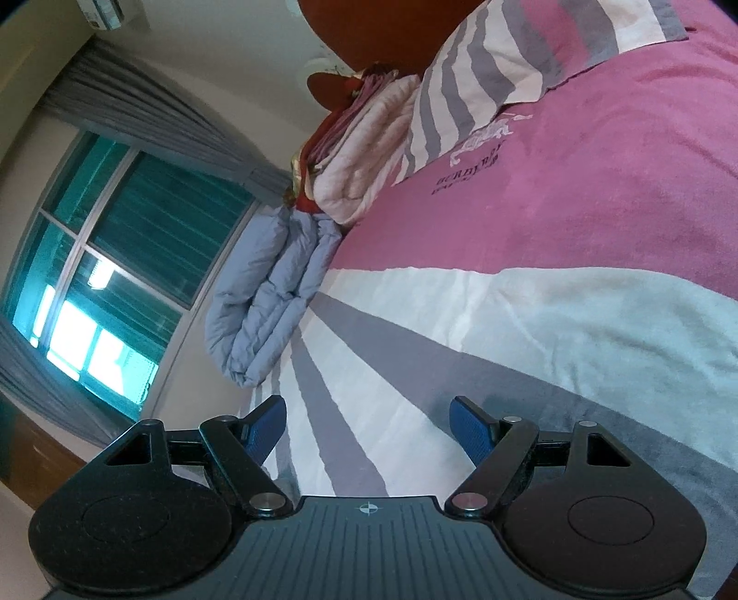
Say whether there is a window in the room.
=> Yes, there is.
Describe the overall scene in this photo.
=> The tilted view shows a bedroom with a bed covered in a pink, white and grey sheet, partly striped, with a matching pillow. Folded bedding is piled along the far side, near a window with grey curtains. Two black gripper fingers with blue pads are visible at the bottom.
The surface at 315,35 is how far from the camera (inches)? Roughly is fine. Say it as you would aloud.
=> thirty-eight inches
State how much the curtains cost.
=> The photo doesn't show their price.
